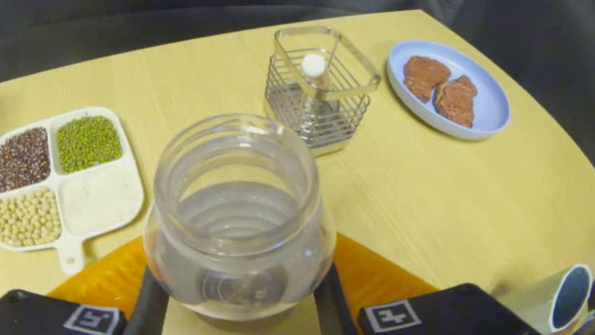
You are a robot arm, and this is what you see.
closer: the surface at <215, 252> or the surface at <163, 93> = the surface at <215, 252>
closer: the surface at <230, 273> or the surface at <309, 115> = the surface at <230, 273>
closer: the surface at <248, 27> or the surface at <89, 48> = the surface at <89, 48>
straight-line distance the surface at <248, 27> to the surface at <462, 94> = 40.4 cm
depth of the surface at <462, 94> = 40.6 cm
